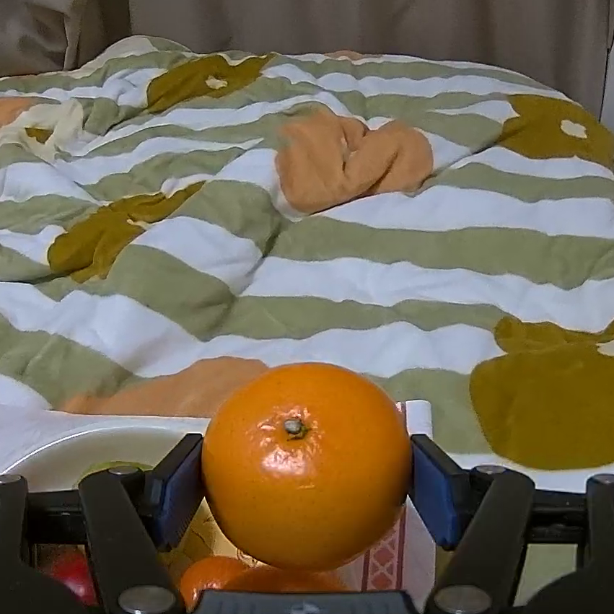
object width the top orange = 4.9cm
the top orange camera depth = 11.5cm
